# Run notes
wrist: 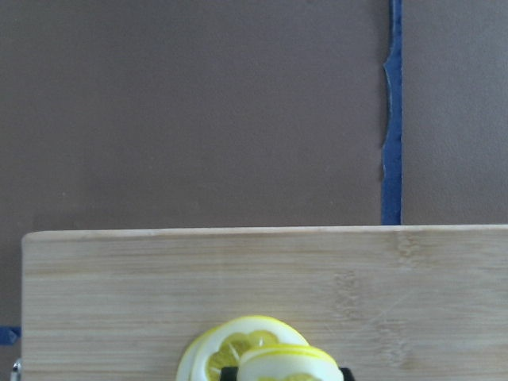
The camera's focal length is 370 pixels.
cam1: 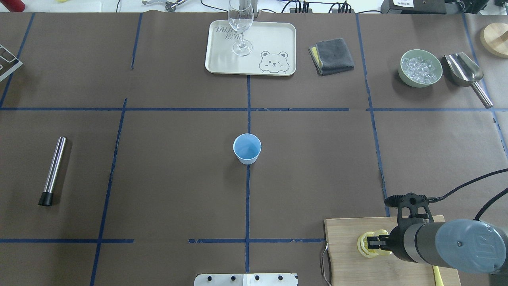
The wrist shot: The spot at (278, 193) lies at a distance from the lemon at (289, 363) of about 8.6 centimetres.
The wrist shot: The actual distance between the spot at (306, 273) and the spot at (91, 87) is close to 14.8 centimetres.
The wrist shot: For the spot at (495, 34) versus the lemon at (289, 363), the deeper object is the spot at (495, 34).
